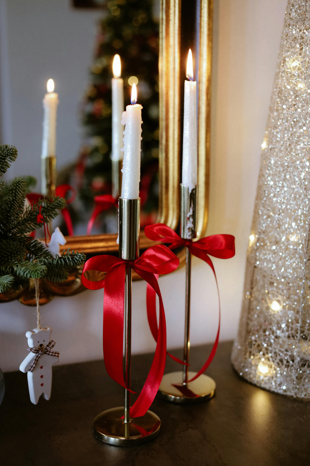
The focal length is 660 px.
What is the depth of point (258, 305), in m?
0.93
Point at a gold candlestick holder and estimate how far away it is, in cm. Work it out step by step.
Pixel: (114, 415)
Edges: (125, 445), (128, 199)
Span in pixels = √((128 - 125)² + (445 - 199)²) = 246 px
Actual span ≈ 29.1 cm
Distance = focal length × actual span / span in pixels = 660 × 29.1 / 246 = 78.1 cm
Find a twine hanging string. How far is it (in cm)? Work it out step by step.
Pixel: (37, 304)
Edges: (36, 278), (38, 328)
Span in pixels = √((38 - 36)² + (328 - 278)²) = 50 px
Actual span ≈ 6.2 cm
Distance = focal length × actual span / span in pixels = 660 × 6.2 / 50 = 81.8 cm
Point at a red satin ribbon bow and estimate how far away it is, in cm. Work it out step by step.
Pixel: (115, 314)
Edges: (128, 261), (136, 416)
Span in pixels = √((136 - 128)² + (416 - 261)²) = 155 px
Actual span ≈ 18.2 cm
Distance = focal length × actual span / span in pixels = 660 × 18.2 / 155 = 77.5 cm
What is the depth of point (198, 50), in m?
0.97
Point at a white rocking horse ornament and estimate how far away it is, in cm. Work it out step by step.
Pixel: (56, 242)
Edges: (53, 256), (58, 227)
Span in pixels = √((58 - 53)² + (256 - 227)²) = 29 px
Actual span ≈ 3.6 cm
Distance = focal length × actual span / span in pixels = 660 × 3.6 / 29 = 81.9 cm
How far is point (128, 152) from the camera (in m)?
0.73
